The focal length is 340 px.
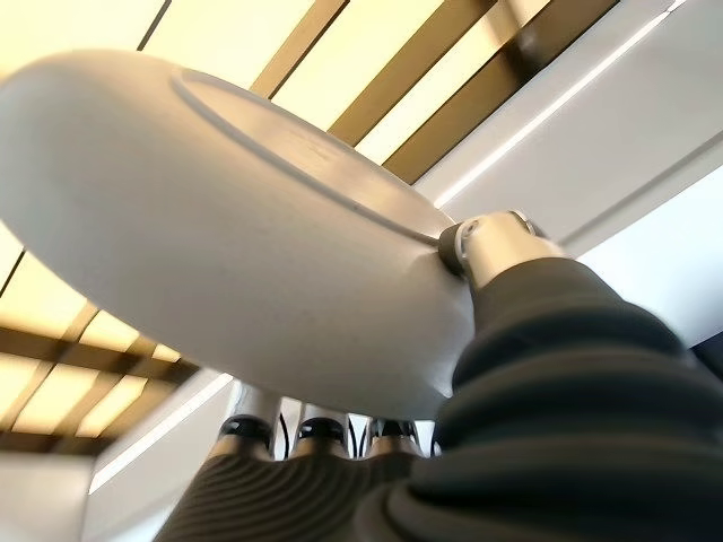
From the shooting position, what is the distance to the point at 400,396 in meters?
0.092

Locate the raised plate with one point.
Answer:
(205, 237)

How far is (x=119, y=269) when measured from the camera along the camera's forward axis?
8.0cm

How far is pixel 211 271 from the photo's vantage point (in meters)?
0.081

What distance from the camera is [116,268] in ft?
0.262

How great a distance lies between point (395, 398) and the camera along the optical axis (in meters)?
0.091
